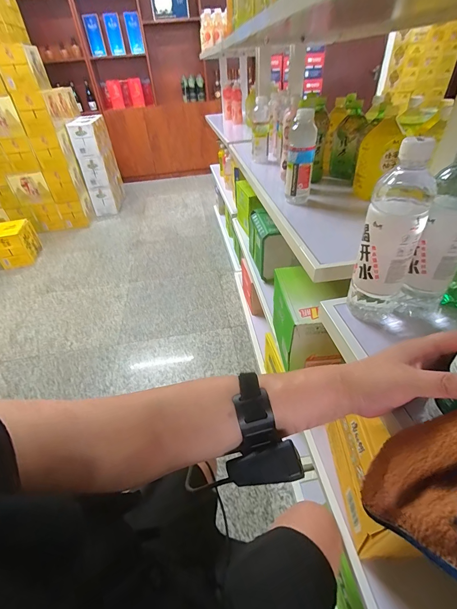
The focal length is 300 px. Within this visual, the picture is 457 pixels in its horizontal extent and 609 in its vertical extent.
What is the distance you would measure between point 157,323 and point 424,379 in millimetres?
1594

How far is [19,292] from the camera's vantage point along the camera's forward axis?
2.064 meters

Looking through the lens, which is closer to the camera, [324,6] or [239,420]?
[239,420]

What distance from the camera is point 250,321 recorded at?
5.454 ft

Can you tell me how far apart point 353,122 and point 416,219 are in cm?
76.0

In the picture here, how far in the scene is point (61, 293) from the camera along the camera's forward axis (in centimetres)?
203.7

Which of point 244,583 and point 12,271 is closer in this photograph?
point 244,583

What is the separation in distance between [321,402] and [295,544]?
38.6 centimetres

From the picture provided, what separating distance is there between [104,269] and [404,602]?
2340 mm

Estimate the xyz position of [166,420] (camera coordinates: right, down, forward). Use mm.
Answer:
(-61, 114, 290)

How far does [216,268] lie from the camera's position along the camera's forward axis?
2191 mm

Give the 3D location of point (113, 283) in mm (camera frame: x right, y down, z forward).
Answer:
(-813, -148, 2091)

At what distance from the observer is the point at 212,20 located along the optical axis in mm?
1883

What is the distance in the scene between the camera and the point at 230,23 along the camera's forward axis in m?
1.126

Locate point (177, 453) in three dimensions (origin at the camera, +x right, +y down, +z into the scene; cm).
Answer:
(-4.9, 14.4, 28.7)

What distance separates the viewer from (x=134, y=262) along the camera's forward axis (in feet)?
7.734

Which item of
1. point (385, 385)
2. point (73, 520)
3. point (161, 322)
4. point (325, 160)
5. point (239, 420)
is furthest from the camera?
point (161, 322)

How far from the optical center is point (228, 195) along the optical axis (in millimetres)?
2145

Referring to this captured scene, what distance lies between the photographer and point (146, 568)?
227 millimetres

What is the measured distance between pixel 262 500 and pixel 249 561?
0.529 metres

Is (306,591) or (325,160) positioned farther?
(325,160)

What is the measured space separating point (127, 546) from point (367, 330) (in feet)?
1.234

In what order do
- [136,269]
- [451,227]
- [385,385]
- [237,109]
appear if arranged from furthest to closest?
[136,269]
[237,109]
[451,227]
[385,385]
